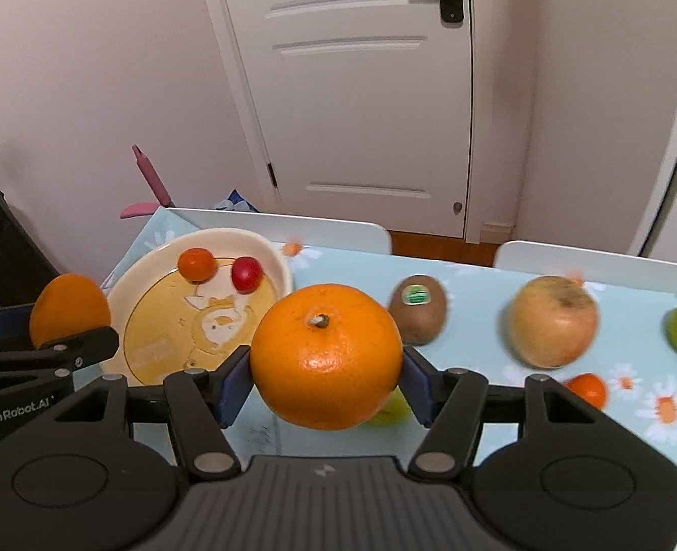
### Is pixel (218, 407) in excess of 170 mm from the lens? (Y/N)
N

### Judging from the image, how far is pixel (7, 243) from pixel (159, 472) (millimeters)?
641 mm

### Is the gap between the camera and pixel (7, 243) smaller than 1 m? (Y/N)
Y

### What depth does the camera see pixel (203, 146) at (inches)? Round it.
45 in

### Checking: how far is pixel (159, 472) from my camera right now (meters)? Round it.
0.05 m

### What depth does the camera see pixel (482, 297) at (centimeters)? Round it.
33 cm

